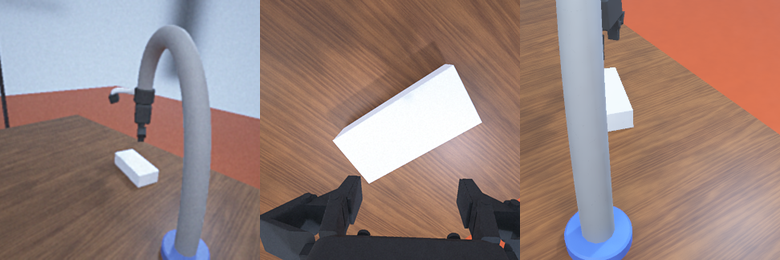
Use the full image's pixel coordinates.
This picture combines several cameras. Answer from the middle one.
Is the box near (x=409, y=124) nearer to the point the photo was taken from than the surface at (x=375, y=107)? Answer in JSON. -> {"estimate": true}
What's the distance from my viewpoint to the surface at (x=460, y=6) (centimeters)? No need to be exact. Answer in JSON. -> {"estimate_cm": 18}
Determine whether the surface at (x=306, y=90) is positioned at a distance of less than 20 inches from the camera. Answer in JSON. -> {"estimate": true}
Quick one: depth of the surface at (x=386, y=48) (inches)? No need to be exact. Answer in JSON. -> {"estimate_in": 8}
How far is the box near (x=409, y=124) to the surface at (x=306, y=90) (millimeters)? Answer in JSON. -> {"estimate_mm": 135}
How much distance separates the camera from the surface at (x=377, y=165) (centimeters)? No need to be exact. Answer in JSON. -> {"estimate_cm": 22}
